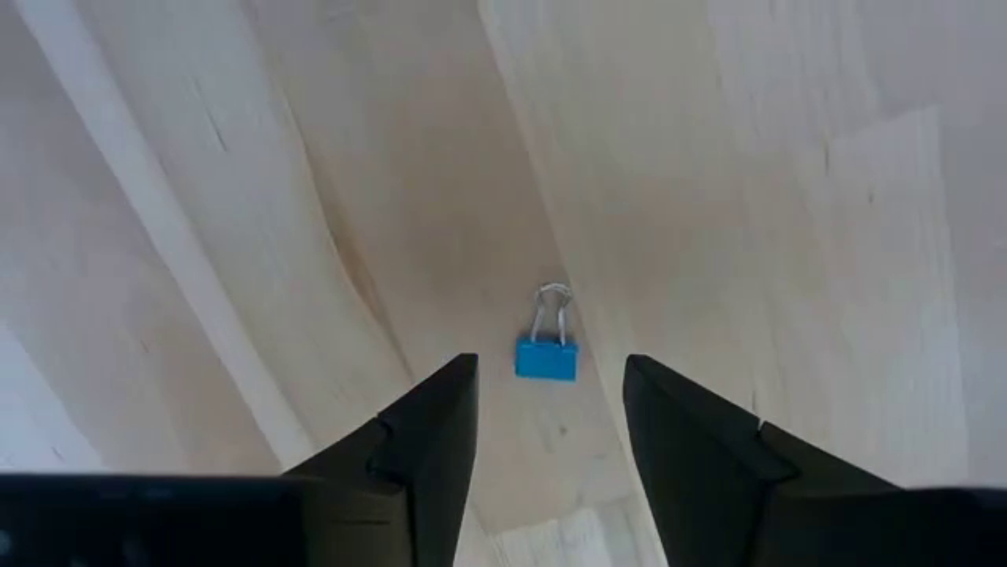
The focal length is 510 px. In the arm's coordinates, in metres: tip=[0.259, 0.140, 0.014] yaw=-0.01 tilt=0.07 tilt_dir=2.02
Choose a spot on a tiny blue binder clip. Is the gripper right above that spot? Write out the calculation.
Tiny blue binder clip: at (546, 356)
Going straight down, the gripper lands at: (550, 333)
Error right in the image ≈ -0.001 m
Error up in the image ≈ -0.006 m
Image right, in the arm's axes = (cos(yaw), sin(yaw)) = (cos(-0.01), sin(-0.01)) = (1.000, -0.010)
Image up, in the arm's axes = (-sin(yaw), cos(yaw)) = (0.010, 1.000)
Move = error right × image right + error up × image up = -0.001 × (1.000, -0.010) + (-0.006) × (0.010, 1.000) = (-0.001, -0.006) m
Target = tip + move = (0.259, 0.140) + (-0.001, -0.006) = (0.258, 0.134) m
Length of the move = √((-0.001)² + (-0.006)²) = 0.006 m
Lined up (within 0.02 m)? 0.006 < 0.02, so yes
